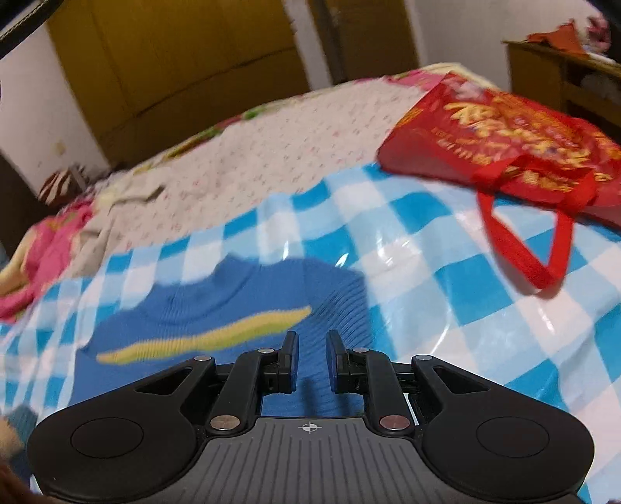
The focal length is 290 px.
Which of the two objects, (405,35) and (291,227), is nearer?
(291,227)

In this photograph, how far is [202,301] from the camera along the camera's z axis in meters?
0.30

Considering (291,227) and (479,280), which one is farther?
(291,227)

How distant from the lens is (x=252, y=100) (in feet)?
5.81

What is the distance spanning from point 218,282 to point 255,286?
0.05m

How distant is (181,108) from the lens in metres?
1.69

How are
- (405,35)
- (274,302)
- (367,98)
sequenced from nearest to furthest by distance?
(274,302) → (367,98) → (405,35)

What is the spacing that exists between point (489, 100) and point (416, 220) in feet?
1.11

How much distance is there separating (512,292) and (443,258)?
7.2cm

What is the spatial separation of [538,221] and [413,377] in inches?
10.80

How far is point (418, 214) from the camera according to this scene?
288 millimetres

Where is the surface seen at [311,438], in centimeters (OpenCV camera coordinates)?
(0.0, 3.4, 5.0)

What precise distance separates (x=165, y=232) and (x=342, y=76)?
245.6 cm

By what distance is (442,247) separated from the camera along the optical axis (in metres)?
0.25

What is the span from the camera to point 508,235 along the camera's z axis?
209 mm

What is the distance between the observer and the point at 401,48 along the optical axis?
2033mm

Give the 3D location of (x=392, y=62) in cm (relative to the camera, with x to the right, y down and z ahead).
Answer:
(74.0, -186.9, 211.1)

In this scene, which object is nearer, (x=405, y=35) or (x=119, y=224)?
(x=119, y=224)

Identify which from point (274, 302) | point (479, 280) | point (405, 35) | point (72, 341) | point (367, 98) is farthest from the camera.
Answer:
point (405, 35)

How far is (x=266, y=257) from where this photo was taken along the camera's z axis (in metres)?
0.34

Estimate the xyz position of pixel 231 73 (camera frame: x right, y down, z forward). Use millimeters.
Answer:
(-546, -1319, 1610)

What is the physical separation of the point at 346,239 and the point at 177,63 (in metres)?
2.01

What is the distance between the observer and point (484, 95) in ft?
1.28
